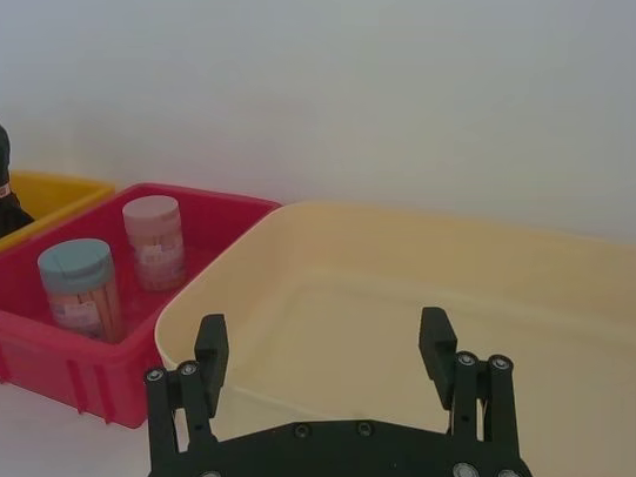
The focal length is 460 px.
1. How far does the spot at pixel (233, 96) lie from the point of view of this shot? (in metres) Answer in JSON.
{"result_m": 0.444}
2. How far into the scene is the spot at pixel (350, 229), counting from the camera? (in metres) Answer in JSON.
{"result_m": 0.444}
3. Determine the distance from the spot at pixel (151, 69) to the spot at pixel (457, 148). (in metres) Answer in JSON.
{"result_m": 0.308}
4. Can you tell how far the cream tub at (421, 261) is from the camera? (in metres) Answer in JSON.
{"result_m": 0.433}
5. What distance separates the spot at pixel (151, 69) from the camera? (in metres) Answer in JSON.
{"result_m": 0.453}
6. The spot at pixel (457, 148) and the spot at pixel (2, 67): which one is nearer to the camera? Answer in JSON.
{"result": "spot at pixel (457, 148)"}
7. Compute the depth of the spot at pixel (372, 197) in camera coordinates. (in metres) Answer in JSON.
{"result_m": 0.450}
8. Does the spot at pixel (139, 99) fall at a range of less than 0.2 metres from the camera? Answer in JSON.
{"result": false}
